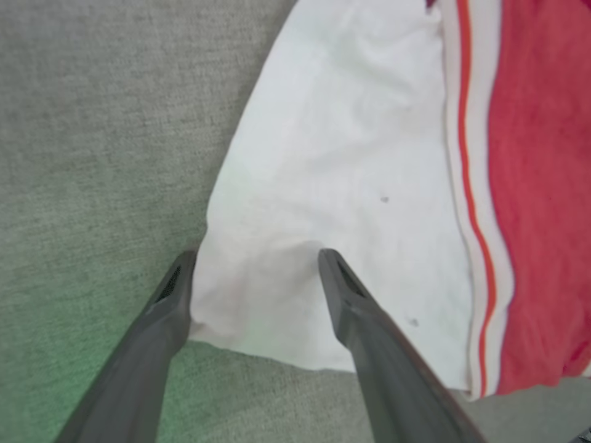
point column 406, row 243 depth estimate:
122 millimeters
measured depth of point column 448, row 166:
127 millimeters
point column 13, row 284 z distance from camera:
76 millimeters
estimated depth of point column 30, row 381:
76 millimeters
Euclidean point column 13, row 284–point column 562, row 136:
220 millimeters
